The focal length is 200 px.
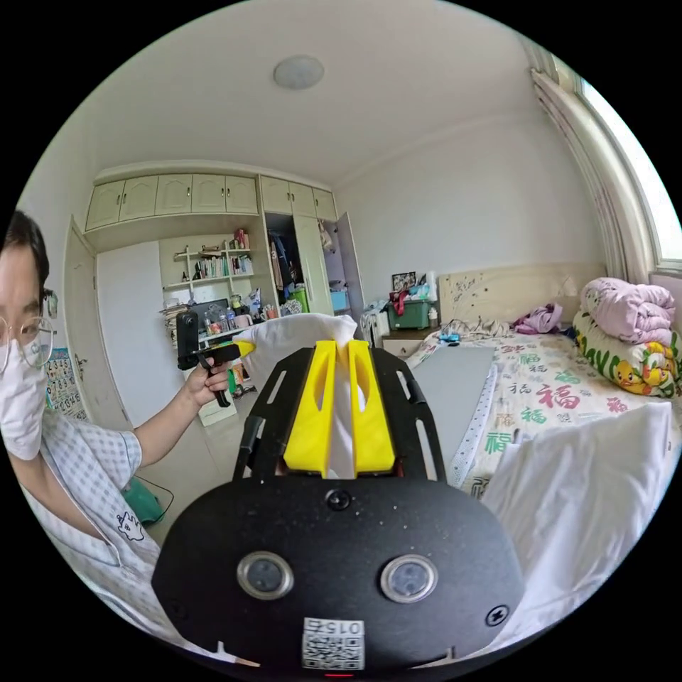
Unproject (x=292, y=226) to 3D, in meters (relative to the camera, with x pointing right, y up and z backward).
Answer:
(-0.631, 1.548, -2.356)

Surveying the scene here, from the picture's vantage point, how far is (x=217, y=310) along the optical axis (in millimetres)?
1973

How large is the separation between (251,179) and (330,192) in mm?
1249

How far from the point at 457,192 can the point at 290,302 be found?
231.6cm

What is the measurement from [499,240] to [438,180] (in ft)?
3.12

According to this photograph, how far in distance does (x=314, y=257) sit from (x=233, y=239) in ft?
3.76

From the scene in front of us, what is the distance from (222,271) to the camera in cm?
207.4

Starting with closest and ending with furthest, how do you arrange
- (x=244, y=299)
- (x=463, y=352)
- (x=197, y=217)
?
(x=463, y=352), (x=197, y=217), (x=244, y=299)

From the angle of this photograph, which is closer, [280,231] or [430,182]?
[430,182]

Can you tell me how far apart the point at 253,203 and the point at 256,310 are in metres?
1.30

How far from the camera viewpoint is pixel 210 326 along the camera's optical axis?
1.84 meters

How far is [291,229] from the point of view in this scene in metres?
2.36

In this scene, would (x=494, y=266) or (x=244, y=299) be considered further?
(x=244, y=299)

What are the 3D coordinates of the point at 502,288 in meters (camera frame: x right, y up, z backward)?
(1.588, 0.548, -1.540)

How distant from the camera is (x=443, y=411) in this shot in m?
0.66

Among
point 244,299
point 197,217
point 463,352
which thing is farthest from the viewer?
point 244,299

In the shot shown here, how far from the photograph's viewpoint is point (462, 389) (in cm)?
77.2

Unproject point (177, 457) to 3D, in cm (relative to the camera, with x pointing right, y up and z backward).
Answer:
(-138.7, -96.3, -121.8)

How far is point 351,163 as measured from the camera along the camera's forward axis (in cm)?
206.9

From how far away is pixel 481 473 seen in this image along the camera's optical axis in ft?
1.19

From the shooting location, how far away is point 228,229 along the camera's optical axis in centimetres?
206.1

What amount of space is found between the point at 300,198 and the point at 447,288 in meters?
2.17

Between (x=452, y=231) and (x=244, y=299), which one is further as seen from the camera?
(x=244, y=299)
